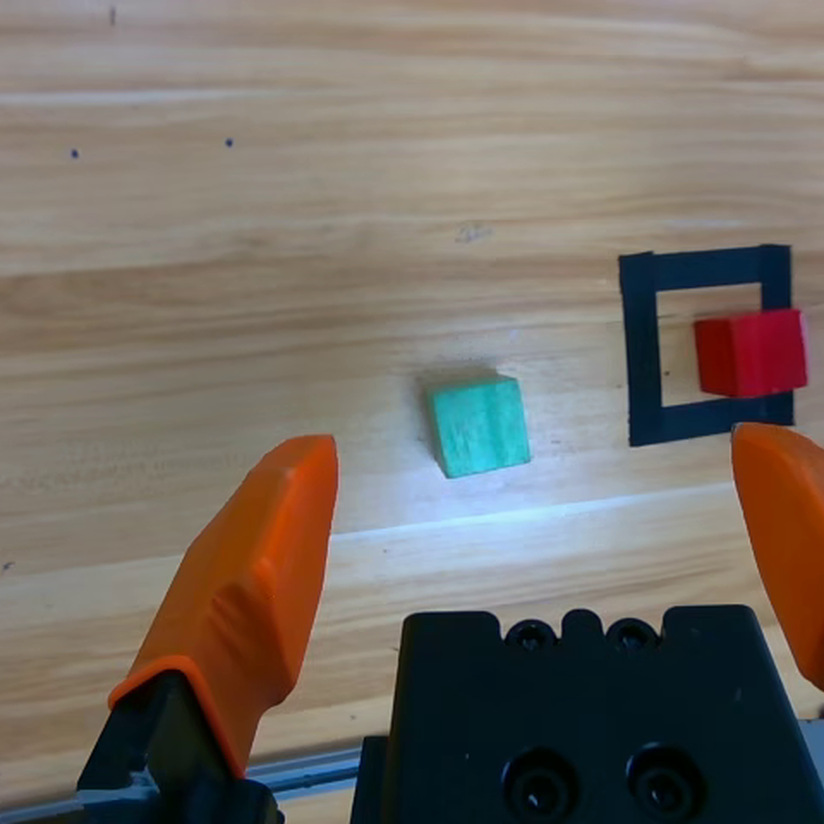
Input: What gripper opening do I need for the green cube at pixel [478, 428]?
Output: 4 cm
